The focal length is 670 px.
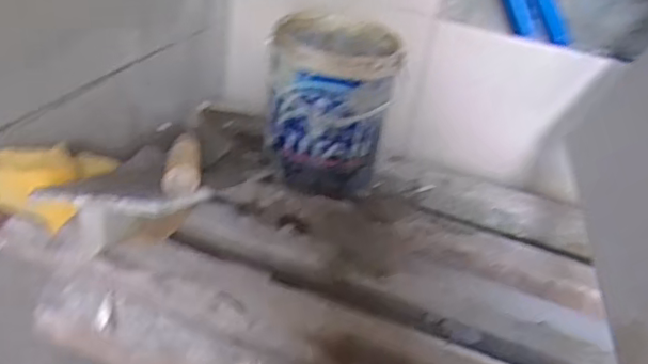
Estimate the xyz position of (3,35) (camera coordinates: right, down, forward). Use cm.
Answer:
(-33.8, -15.4, 70.7)

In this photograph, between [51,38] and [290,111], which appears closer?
[51,38]

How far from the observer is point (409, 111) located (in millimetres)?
1201

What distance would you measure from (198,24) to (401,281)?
1.846 ft

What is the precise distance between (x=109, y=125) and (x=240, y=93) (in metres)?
0.355

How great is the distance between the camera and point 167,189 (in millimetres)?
657

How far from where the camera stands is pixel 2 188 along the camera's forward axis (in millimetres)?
745

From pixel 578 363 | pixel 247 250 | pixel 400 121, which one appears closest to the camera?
pixel 578 363

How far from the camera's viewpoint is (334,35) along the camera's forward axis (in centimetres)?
97.7

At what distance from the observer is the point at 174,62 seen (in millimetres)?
1066

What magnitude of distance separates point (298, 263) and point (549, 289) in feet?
1.037

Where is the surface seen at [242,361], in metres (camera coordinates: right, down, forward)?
(-0.083, 0.184, 0.689)

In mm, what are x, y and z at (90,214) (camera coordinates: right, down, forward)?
(-222, 30, 638)

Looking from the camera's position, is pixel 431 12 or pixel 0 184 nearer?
pixel 0 184

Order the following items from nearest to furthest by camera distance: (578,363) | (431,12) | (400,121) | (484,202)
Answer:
(578,363), (484,202), (431,12), (400,121)

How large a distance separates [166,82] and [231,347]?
0.511 metres

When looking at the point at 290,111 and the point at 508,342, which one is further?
the point at 290,111

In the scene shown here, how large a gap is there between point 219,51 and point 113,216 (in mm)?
637

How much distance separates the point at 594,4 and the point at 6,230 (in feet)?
3.059

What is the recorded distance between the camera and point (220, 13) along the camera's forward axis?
1.183m

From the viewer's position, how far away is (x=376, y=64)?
2.747 feet

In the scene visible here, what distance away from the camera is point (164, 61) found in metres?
1.034

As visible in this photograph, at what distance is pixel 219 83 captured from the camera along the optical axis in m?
1.239
